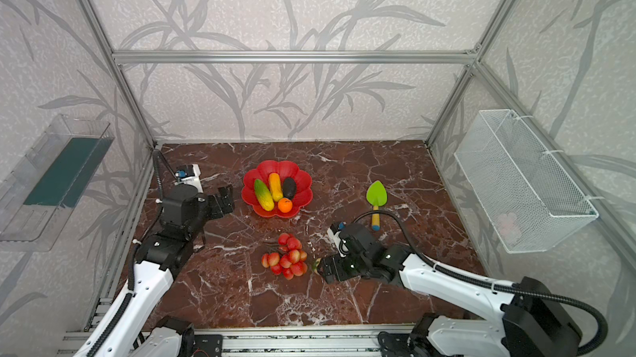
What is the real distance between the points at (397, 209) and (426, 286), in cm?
51.3
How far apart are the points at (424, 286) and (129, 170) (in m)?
1.039
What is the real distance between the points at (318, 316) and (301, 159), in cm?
57.8
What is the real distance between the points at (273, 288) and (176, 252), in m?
0.417
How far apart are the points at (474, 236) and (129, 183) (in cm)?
127.5
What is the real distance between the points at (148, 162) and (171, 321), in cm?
73.4
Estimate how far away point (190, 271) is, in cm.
89.4
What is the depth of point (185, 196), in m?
0.566
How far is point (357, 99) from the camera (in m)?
1.129
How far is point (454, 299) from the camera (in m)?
0.514
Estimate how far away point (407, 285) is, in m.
0.588
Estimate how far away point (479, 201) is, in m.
0.819
